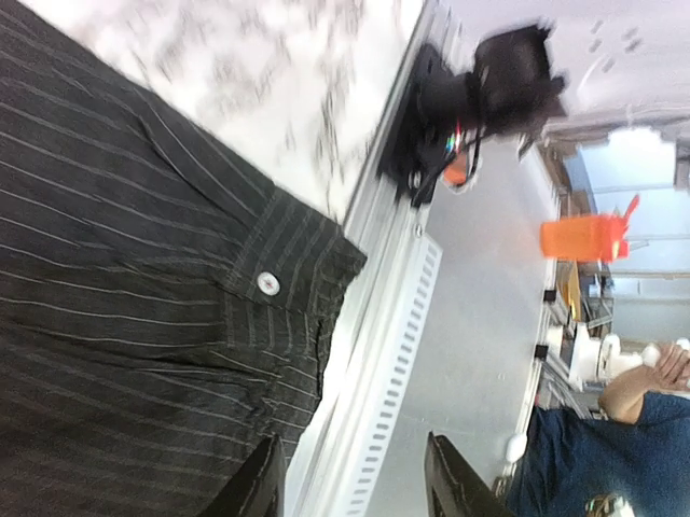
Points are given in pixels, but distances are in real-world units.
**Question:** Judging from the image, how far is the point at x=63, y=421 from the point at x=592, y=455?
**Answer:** About 0.971 metres.

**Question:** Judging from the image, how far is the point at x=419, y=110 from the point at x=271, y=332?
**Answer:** About 0.245 metres.

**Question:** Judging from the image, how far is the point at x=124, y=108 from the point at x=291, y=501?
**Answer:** About 0.274 metres.

